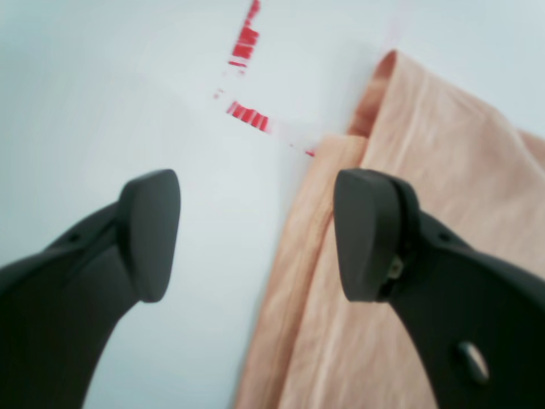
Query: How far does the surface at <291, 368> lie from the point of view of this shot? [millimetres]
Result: 156
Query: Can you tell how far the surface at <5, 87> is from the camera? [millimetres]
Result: 140
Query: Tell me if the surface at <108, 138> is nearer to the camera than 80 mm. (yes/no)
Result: no
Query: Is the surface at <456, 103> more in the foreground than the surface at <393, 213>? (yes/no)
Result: no
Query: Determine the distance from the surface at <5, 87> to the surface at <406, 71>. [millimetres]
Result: 210
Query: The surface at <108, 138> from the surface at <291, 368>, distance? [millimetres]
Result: 146
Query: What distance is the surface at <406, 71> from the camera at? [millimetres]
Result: 185
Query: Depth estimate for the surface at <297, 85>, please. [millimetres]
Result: 170
